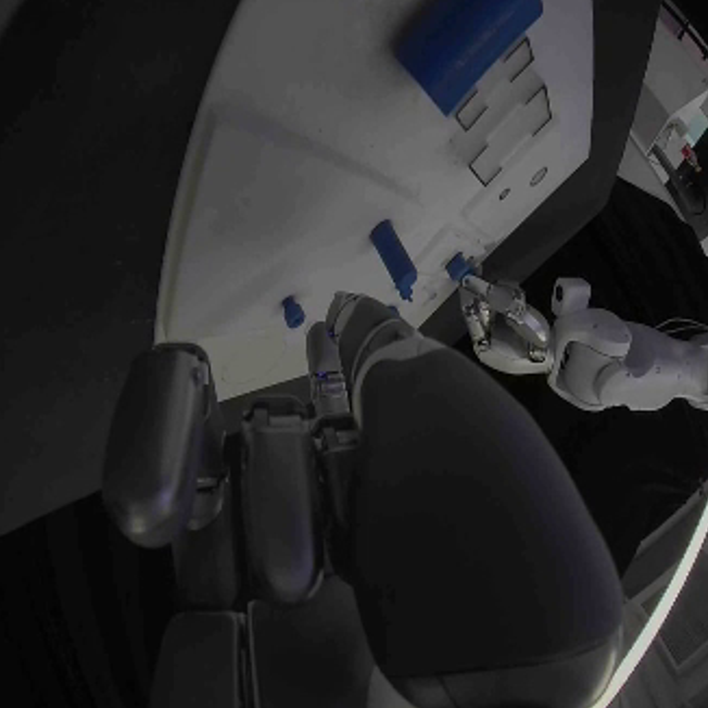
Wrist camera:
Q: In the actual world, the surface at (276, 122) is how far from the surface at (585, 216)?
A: The distance is about 700 mm.
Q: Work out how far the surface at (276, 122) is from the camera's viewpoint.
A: It's 107 mm away.
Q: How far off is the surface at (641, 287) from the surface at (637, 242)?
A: Approximately 195 mm.
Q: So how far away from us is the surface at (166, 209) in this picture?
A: I'd estimate 112 mm.
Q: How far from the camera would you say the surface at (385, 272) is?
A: The surface at (385, 272) sits about 242 mm away.
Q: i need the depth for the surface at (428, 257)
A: Looks like 280 mm.
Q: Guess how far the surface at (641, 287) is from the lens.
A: I'd estimate 1029 mm.
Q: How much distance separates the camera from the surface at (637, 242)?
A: Estimated at 1013 mm.
